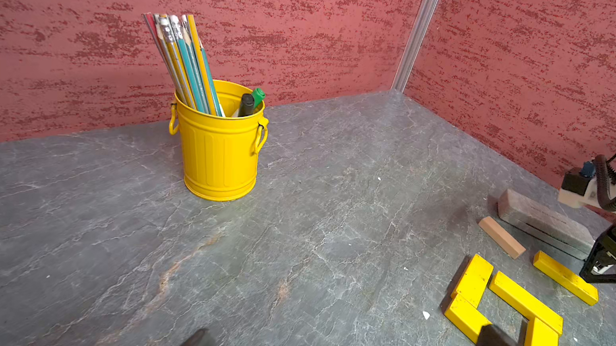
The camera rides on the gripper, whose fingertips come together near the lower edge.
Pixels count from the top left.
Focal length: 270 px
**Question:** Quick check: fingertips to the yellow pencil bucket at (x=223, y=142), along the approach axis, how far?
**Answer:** 232 mm.

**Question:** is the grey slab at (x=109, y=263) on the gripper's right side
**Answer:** No.

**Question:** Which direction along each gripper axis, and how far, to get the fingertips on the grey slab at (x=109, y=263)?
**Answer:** 232 mm to the left / 92 mm down / 140 mm forward.

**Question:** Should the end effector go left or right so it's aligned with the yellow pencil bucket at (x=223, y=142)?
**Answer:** Left.

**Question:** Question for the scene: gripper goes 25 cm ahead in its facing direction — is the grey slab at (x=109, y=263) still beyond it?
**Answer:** No.

